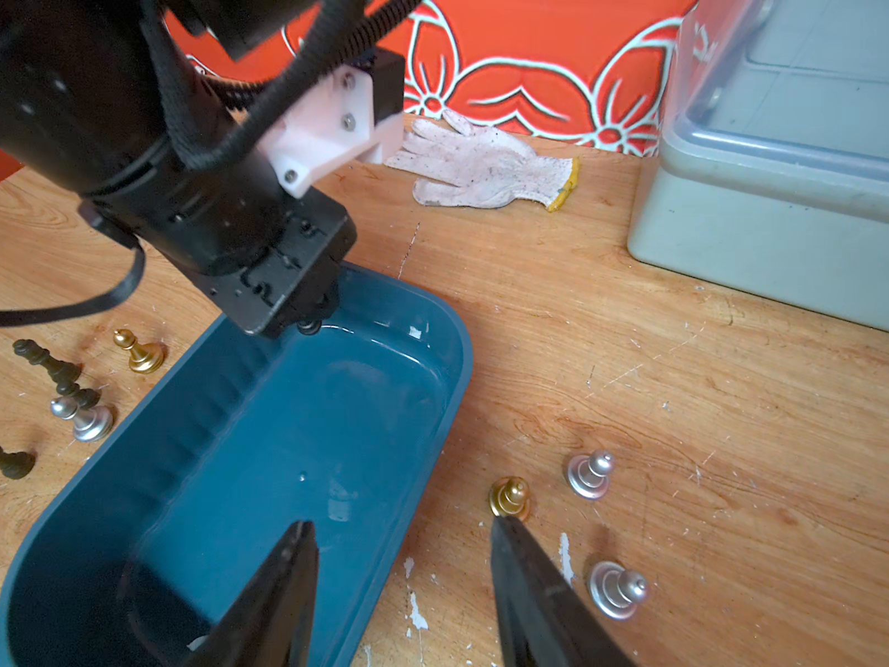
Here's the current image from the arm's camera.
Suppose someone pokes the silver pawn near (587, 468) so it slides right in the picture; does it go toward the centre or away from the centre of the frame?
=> away from the centre
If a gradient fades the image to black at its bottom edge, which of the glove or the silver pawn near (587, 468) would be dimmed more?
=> the silver pawn
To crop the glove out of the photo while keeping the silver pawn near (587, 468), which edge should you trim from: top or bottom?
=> top
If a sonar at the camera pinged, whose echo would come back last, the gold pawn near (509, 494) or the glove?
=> the glove
